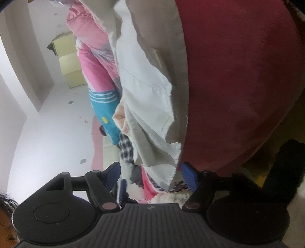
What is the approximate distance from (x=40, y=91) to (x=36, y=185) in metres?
2.26

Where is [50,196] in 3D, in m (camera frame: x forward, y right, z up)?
(0.054, -0.052, -0.034)

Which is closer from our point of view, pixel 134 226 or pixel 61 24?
pixel 134 226

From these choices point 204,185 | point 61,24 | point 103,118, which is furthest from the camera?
point 61,24

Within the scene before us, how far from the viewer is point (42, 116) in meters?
1.98

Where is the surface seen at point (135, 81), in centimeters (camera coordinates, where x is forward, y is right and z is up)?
(11.5, -1.3, 4.2)

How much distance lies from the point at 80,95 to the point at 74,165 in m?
1.30

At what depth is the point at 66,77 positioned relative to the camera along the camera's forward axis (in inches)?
83.73

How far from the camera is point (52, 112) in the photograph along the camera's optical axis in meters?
2.02

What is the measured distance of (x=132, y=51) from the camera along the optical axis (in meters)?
0.09

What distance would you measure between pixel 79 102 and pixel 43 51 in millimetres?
1474

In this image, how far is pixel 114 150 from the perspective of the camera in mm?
1465

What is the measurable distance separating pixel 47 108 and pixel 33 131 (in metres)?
0.52

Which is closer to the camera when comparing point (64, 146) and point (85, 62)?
point (85, 62)

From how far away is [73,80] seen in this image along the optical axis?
2.23 m

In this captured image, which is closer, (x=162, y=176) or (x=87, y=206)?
(x=87, y=206)

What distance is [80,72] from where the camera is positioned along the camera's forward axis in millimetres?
2136

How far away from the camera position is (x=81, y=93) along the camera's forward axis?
2.26 meters

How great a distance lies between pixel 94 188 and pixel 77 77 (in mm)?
2696

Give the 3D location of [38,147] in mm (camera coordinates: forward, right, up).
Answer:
(1603, -1665, -238)

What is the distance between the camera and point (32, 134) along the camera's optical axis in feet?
5.71

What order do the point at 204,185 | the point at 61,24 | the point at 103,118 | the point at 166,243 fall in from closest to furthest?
the point at 166,243 → the point at 204,185 → the point at 103,118 → the point at 61,24

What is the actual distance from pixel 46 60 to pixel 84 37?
2432mm
